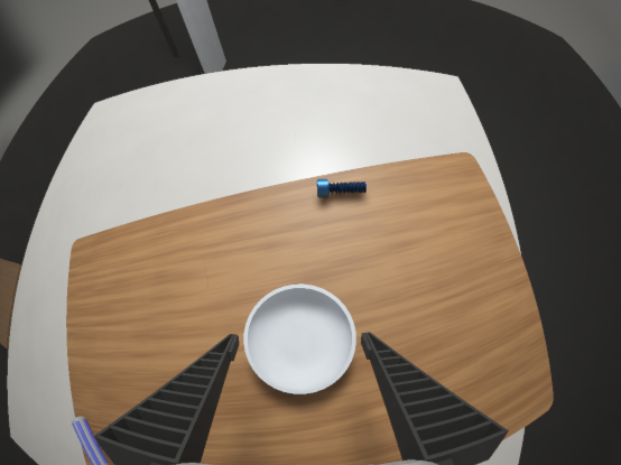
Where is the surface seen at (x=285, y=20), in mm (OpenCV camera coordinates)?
(-223, -2094, 2088)

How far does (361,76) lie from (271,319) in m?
0.344

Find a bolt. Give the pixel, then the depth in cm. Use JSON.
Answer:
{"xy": [339, 188], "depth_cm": 25.6}

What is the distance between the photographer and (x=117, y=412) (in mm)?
185

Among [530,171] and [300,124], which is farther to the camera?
[530,171]

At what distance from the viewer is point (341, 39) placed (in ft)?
6.116

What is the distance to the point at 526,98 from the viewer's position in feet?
5.183

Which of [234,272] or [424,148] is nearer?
[234,272]

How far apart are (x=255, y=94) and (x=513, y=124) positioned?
6.496 ft

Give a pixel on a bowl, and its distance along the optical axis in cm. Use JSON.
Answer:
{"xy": [299, 338], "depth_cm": 21.3}

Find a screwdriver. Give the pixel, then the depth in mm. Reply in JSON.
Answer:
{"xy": [93, 449], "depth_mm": 151}

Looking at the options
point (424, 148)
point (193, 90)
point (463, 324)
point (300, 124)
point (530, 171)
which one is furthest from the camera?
point (530, 171)

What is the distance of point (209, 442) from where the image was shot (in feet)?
0.587

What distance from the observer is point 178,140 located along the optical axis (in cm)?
31.4

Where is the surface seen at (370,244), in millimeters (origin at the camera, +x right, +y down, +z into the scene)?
(56, 11, 246)

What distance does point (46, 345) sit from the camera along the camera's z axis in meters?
0.209

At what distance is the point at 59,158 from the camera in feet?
5.225

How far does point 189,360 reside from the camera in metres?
0.210

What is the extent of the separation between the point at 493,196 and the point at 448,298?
0.137 m

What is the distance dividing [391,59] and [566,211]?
164.6 cm
